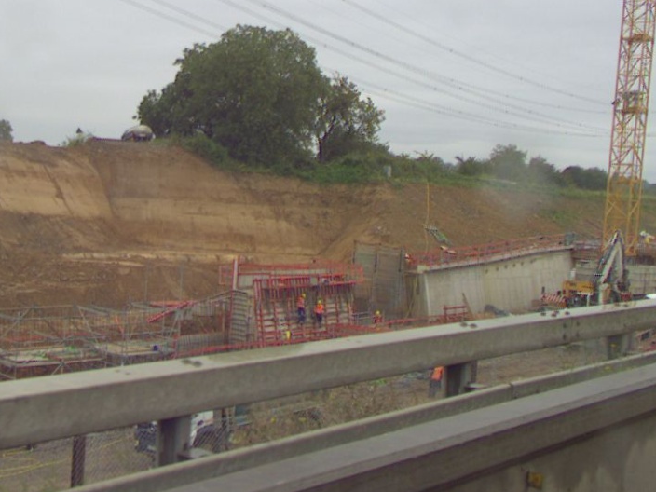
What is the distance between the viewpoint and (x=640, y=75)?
241 feet

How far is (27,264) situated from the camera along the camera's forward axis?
2537 inches

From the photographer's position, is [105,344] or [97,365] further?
[97,365]

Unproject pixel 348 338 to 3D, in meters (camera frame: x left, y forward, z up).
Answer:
(-1.03, 58.87, -5.45)

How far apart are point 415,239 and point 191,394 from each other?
161ft

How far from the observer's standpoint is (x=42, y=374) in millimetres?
48543

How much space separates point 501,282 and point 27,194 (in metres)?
39.7

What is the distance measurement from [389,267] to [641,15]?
981 inches

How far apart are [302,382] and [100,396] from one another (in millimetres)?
12261

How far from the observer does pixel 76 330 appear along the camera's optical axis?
46793mm

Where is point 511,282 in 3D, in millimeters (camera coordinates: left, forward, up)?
(-14696, 83887, -2883)

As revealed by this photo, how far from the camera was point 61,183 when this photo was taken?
244 ft

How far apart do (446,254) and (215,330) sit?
78.4 feet

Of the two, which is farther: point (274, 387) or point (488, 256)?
point (488, 256)

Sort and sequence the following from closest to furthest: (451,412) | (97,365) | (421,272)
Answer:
(451,412) < (97,365) < (421,272)

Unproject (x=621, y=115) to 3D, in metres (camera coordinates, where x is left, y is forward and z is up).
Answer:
(-20.26, 72.85, 9.09)

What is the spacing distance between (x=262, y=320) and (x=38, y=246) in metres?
21.0

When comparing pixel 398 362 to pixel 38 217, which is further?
pixel 38 217

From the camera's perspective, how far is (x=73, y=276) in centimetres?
6287

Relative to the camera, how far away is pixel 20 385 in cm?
4424

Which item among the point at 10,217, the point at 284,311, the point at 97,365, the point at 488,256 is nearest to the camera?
the point at 97,365

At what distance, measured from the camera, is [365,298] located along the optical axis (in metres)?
75.2

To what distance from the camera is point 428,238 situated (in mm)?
80543
